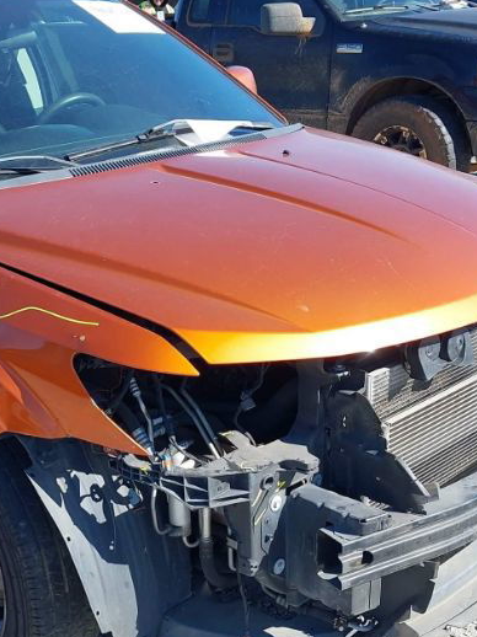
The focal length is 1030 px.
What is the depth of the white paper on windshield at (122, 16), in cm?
408.2
